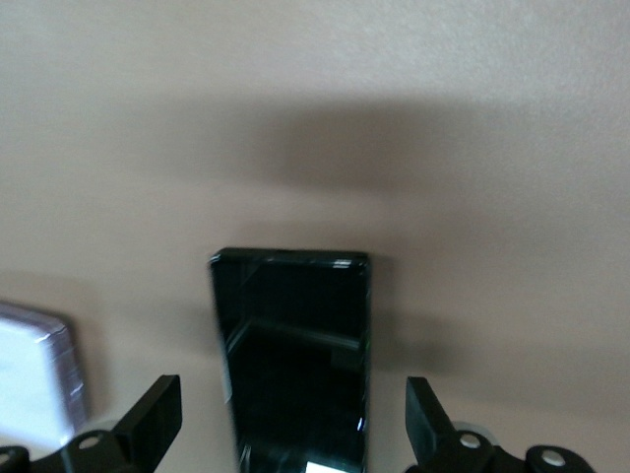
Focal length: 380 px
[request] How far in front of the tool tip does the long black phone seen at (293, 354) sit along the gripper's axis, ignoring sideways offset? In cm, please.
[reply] around 0.8 cm
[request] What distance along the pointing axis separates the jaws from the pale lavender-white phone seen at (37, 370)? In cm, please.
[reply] around 4.4 cm
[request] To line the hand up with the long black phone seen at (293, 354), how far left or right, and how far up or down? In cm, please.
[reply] 0.1 cm left and 1.1 cm up
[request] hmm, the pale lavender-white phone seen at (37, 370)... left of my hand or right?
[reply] left
